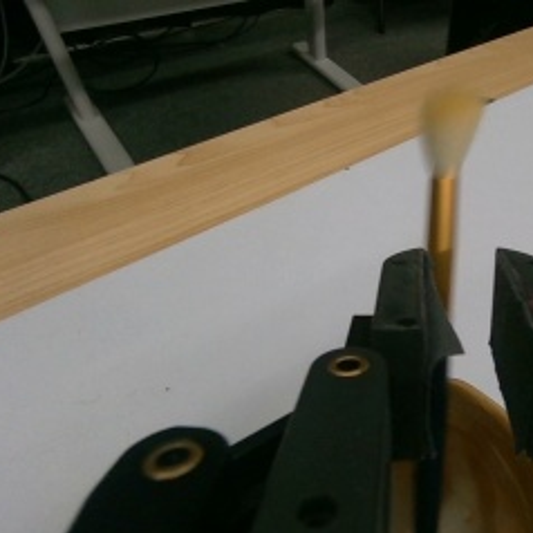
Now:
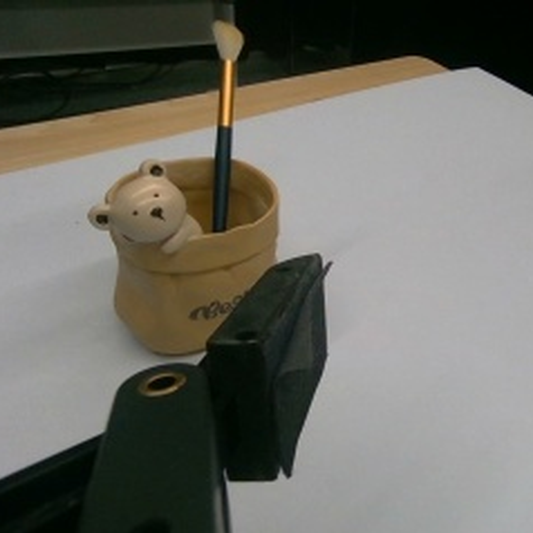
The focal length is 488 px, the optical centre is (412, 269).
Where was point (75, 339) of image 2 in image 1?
out of view
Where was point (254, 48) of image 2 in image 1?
out of view
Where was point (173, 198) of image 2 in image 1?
out of view
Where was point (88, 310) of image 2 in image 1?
out of view
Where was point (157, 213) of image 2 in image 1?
out of view
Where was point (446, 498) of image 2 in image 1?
out of view
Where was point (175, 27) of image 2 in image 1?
out of view
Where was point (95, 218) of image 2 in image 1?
out of view
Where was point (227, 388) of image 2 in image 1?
on the gripper
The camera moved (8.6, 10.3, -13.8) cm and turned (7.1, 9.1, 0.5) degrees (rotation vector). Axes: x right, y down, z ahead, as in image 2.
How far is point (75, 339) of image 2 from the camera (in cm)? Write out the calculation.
Match in image 1: out of view, so can't triangulate
Depth ≈ 25.2 cm
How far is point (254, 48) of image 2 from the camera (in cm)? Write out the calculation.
Match in image 1: out of view, so can't triangulate
Depth ≈ 216.4 cm
